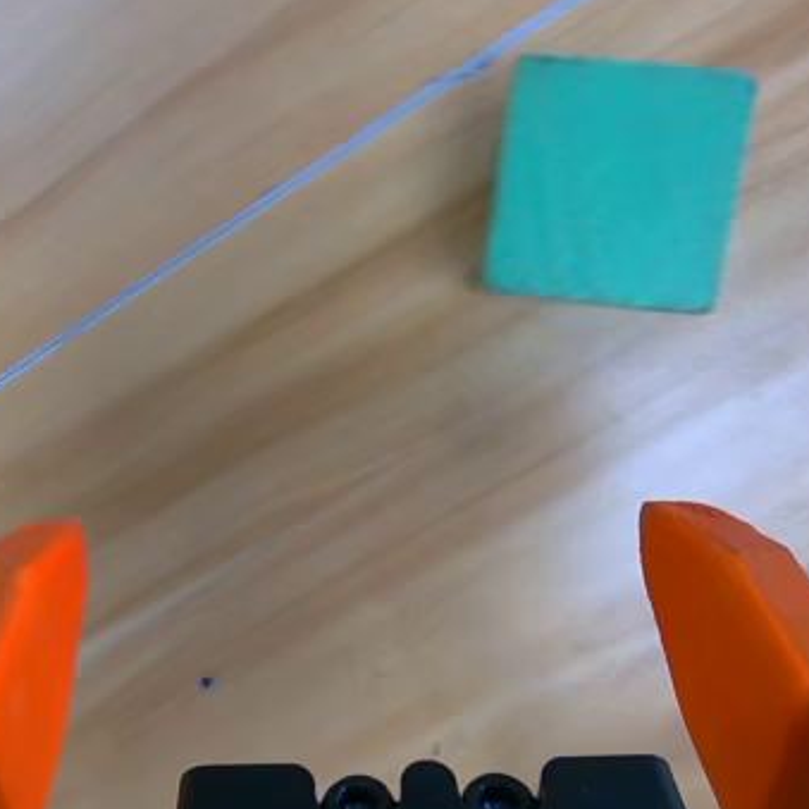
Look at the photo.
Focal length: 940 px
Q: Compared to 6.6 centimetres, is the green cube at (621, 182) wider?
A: no
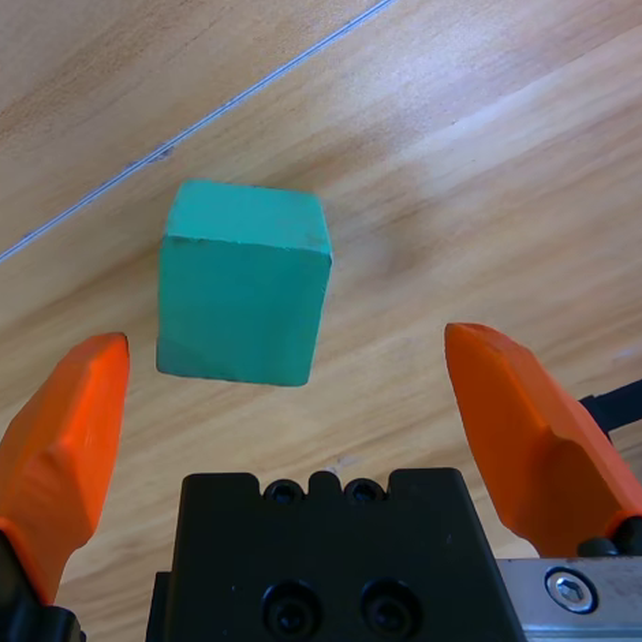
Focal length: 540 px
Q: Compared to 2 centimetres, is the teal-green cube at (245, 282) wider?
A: yes
